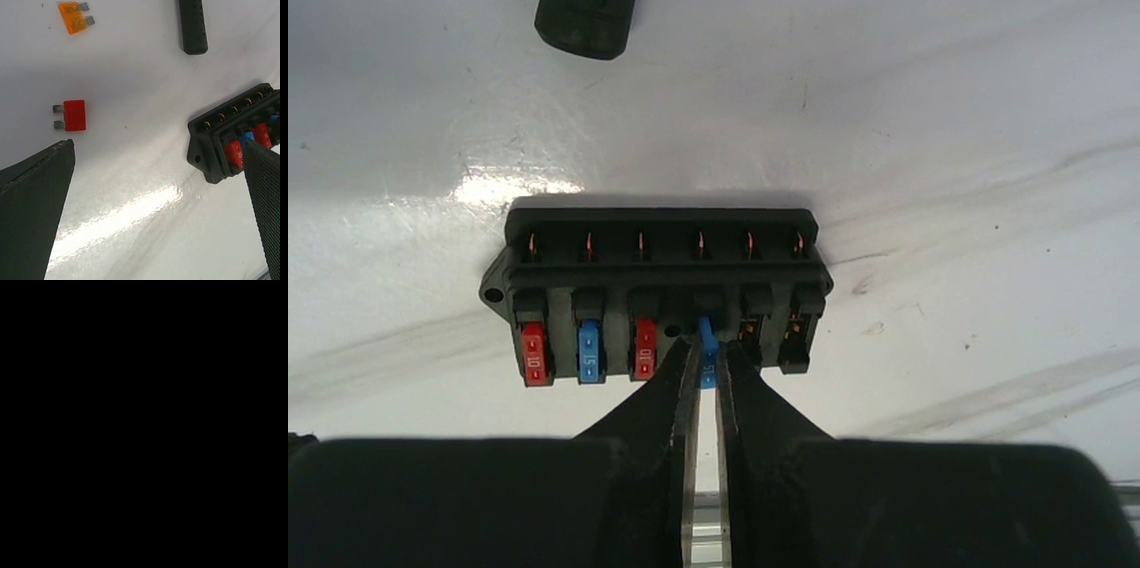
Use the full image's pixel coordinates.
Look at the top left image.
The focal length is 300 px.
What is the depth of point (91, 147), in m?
0.190
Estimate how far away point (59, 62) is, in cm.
18.1
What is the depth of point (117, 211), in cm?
19.8
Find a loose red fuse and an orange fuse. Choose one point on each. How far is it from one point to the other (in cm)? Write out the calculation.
Loose red fuse: at (72, 115), depth ≈ 18.1 cm
Orange fuse: at (75, 17), depth ≈ 18.5 cm
Difference across the image ≈ 6.1 cm
Depth difference = 18.5 - 18.1 = 0.4 cm
Straight-line distance = √(difference across the image² + depth difference²) = √(6.1² + 0.4²) = 6.1 cm
